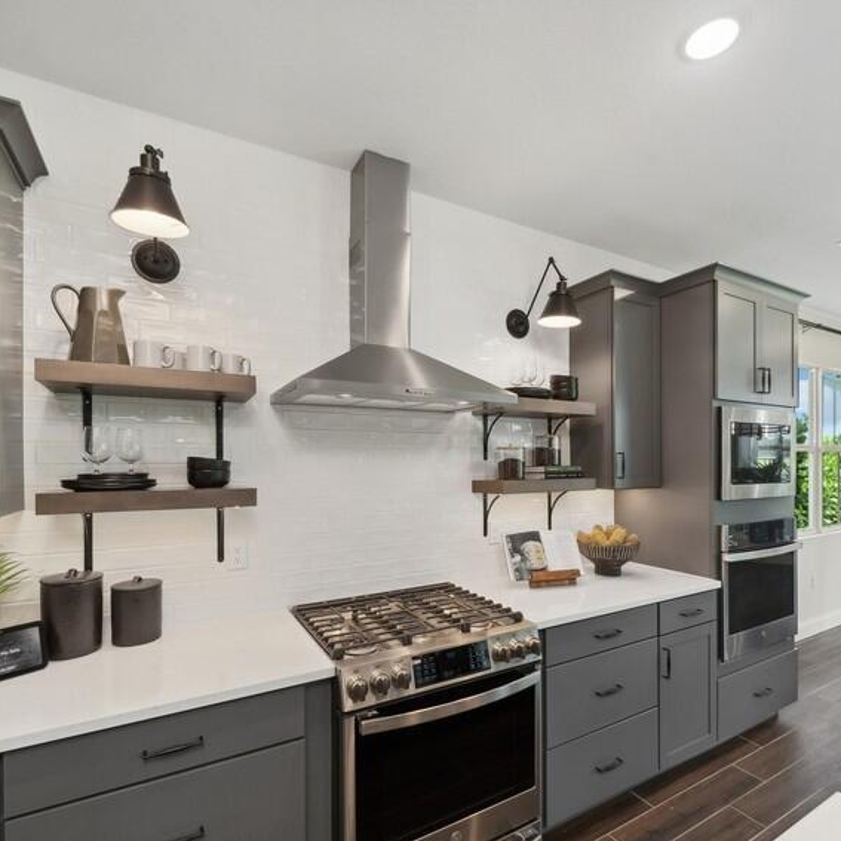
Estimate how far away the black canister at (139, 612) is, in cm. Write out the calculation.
Edges: (136, 576), (136, 646)
Actual size: about 23.7 cm
Size in the image = 646 - 576 = 70 px
Focal length: about 440 px
Distance from the camera = focal length * actual size / size in the image = 440 * 23.7 / 70 = 149.0 cm
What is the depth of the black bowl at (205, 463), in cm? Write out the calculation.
Edges: (186, 466), (229, 460)
Actual size: about 15.5 cm
Size in the image = sqrt((229 - 186)^2 + (466 - 460)^2) = 43 px
Distance from the camera = focal length * actual size / size in the image = 440 * 15.5 / 43 = 158.6 cm
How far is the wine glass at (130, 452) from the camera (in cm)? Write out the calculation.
Edges: (128, 426), (128, 471)
Actual size: about 14.8 cm
Size in the image = 471 - 426 = 45 px
Distance from the camera = focal length * actual size / size in the image = 440 * 14.8 / 45 = 144.7 cm
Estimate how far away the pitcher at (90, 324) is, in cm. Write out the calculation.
Edges: (90, 286), (90, 362)
Actual size: about 24.2 cm
Size in the image = 362 - 286 = 76 px
Distance from the camera = focal length * actual size / size in the image = 440 * 24.2 / 76 = 140.1 cm
